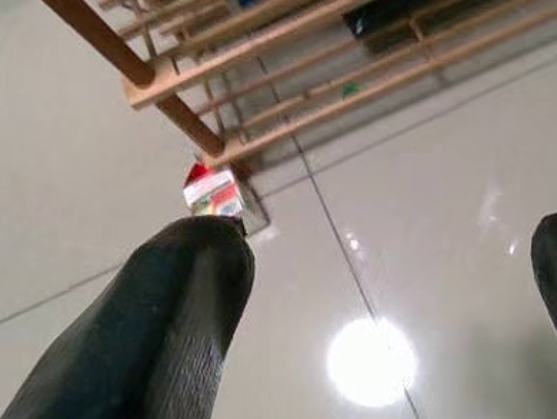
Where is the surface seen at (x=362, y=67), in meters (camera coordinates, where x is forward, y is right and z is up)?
(0.773, 0.112, 0.191)

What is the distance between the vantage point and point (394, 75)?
2.499 feet

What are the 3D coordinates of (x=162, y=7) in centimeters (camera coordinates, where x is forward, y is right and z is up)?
(53.0, -10.5, 18.2)

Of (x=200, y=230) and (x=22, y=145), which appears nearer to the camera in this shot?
(x=200, y=230)

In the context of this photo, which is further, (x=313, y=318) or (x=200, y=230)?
(x=313, y=318)

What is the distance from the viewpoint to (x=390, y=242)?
73.6 centimetres

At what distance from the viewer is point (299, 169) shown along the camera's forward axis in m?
0.795

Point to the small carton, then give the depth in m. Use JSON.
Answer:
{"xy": [212, 192], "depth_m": 0.753}

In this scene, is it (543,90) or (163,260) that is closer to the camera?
(163,260)

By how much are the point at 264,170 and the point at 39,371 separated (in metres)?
0.745

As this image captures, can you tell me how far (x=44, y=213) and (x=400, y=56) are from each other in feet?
1.823

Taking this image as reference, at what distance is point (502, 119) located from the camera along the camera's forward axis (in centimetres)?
72.9

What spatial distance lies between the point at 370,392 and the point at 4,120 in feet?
2.249

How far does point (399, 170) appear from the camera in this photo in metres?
0.754

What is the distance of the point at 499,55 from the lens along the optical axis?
750 millimetres

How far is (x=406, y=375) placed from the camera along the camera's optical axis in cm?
69.0

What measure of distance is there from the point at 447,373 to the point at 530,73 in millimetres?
400

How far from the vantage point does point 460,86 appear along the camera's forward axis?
0.754 metres
